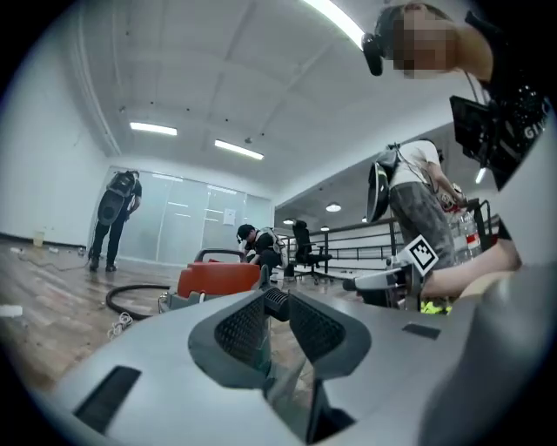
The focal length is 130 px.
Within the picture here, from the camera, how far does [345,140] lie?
2.550 meters

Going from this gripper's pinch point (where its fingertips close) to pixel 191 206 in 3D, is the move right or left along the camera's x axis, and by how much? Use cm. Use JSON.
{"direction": "left", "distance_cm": 247.3}

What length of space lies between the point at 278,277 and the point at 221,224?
228.2cm

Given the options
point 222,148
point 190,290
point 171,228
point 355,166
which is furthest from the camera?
point 222,148

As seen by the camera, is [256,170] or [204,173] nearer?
[204,173]

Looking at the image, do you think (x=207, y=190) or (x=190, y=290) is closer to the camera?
(x=190, y=290)

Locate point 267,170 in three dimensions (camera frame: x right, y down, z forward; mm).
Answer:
(-417, -2058, 4850)

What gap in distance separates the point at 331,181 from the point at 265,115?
8.055 feet

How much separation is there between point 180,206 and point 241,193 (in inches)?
75.07

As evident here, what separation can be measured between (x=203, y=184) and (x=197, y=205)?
69.1cm

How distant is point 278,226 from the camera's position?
716.4 cm

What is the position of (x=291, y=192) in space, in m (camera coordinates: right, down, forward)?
(0.399, -0.993, 4.056)

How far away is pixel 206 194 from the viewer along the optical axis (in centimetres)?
361.9

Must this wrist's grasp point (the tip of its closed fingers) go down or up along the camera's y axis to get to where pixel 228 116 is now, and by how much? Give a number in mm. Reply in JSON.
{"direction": "up", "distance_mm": 2948}

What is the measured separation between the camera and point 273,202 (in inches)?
188.73

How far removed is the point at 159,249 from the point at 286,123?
479.0 centimetres

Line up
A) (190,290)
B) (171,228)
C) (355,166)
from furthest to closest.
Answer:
(171,228) > (355,166) > (190,290)

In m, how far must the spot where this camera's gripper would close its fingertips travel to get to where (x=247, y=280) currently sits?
0.212

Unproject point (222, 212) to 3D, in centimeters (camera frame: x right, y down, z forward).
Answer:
(-169.0, -32.0, 377.8)

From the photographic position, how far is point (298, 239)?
2.453 meters

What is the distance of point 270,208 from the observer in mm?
4694

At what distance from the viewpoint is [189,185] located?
337.2 centimetres

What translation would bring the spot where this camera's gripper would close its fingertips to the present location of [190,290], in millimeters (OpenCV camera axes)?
(-219, 107, 151)

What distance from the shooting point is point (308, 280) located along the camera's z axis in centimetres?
224.6

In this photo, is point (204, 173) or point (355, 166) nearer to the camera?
point (355, 166)

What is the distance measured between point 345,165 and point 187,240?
4299mm

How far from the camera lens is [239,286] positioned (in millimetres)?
277
